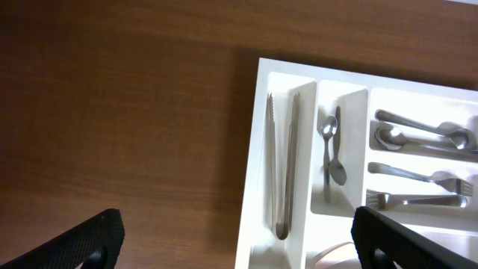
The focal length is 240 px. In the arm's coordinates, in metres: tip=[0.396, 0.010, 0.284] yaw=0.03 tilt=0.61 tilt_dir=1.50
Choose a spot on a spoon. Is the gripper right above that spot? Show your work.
Spoon: at (329, 125)
Going straight down, the gripper lands at: (225, 183)
Offset right in the image ≈ 0.171 m
Offset up in the image ≈ 0.095 m
Image right, in the arm's axes = (cos(yaw), sin(yaw)) = (cos(0.03), sin(0.03)) = (1.000, 0.030)
Image up, in the arm's axes = (-sin(yaw), cos(yaw)) = (-0.030, 1.000)
Move = offset right · image right + offset up · image up = 0.171 · (1.000, 0.030) + 0.095 · (-0.030, 1.000) = (0.168, 0.100) m
New position = tip + move = (0.396, 0.010) + (0.168, 0.100) = (0.564, 0.110) m
Distance to move = √(0.168² + 0.100²) = 0.196 m
Lined up (within 0.02 m)? 0.196 ≥ 0.02, so no
